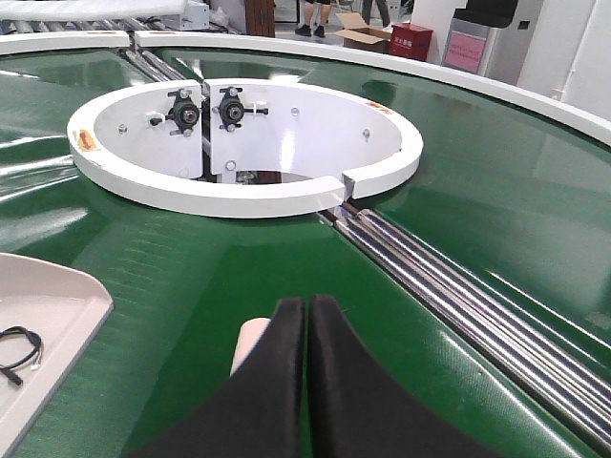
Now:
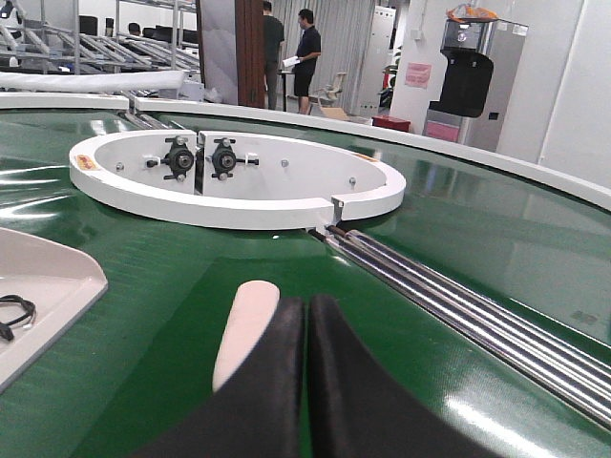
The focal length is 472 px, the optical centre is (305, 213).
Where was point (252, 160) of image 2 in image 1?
[261, 110]
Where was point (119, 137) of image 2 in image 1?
[119, 98]
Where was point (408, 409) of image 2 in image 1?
on the gripper
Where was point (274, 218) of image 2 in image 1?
[281, 206]
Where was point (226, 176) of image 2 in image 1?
[234, 127]
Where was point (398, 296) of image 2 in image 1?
[408, 299]
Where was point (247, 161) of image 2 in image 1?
[256, 111]
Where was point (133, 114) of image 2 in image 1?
[134, 52]
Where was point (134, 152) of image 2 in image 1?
[136, 111]
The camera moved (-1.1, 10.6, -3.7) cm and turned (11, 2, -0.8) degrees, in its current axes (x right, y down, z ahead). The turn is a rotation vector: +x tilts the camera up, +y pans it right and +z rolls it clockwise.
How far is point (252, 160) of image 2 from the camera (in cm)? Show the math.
Same point in image 1: (261, 110)
Lens distortion: small
Without the rotation = (261, 110) rotated by (-11, -2, 0.8) degrees = (246, 201)
Disparity in y = 201 - 160 = 41 px
Pixels from centre = 201 - 213 = -12 px
Depth = (focal length * move down - pixels from centre * move ahead) / disparity = (472 * 10.6 - (-12) * (-3.7)) / 41 = (5003.2 - 44.4) / 41 = 4958.8 / 41 = 120.9 cm
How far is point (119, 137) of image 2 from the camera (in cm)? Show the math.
Same point in image 1: (119, 98)
Lens distortion: small
Without the rotation = (119, 98) rotated by (-11, -2, 0.8) degrees = (106, 187)
Disparity in y = 187 - 137 = 50 px
Pixels from centre = 187 - 213 = -26 px
Depth = (focal length * move down - pixels from centre * move ahead) / disparity = (472 * 10.6 - (-26) * (-3.7)) / 50 = (5003.2 - 96.2) / 50 = 4907 / 50 = 98.1 cm
